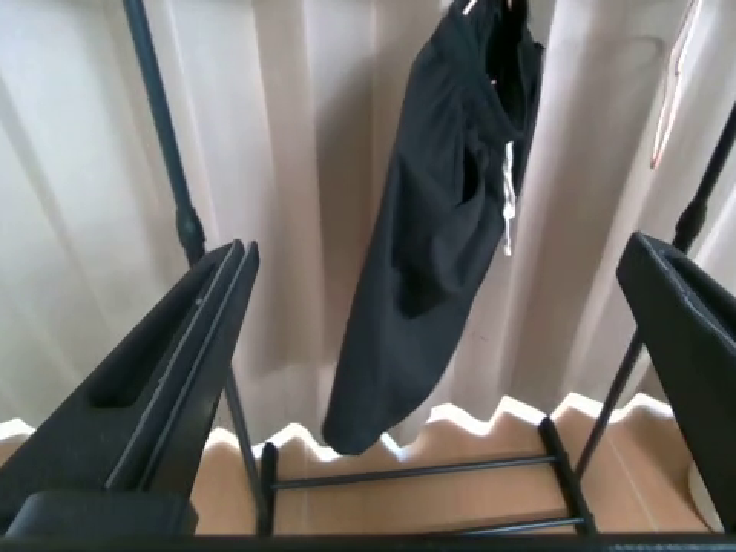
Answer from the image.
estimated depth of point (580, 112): 88.0 cm
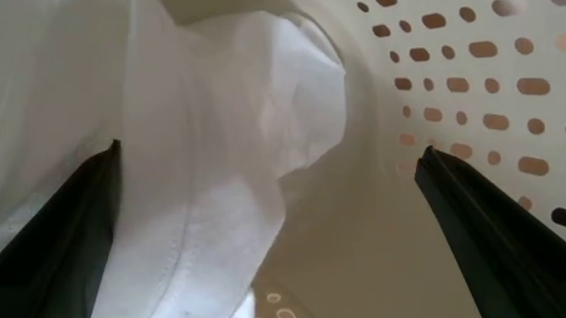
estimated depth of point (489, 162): 39.8 cm
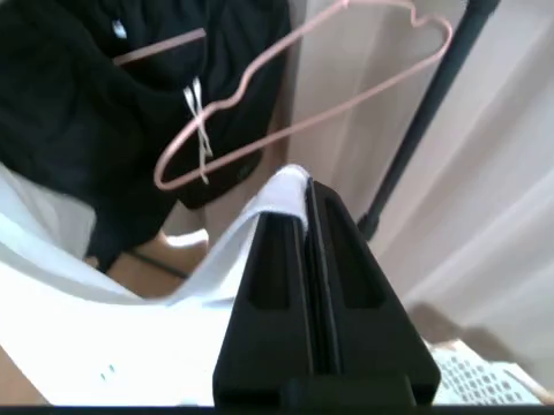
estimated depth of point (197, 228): 140.0 cm
